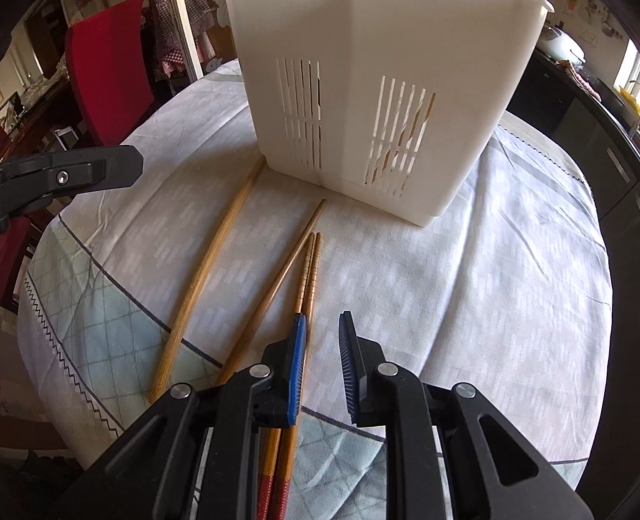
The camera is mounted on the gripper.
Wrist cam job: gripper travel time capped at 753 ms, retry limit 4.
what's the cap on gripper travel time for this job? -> Gripper travel time is capped at 753 ms.
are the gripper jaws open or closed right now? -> open
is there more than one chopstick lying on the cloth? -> Yes, several chopsticks are lying on it.
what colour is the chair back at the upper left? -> red
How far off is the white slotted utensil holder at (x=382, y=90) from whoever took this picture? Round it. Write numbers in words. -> nine centimetres
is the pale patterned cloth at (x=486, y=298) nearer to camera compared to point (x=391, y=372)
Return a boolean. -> false
